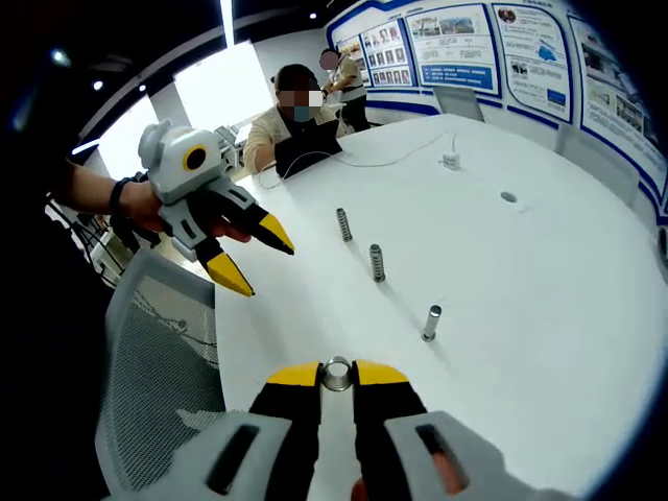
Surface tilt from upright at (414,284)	90 degrees
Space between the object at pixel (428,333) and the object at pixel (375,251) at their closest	9.2 centimeters
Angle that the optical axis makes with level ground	42 degrees
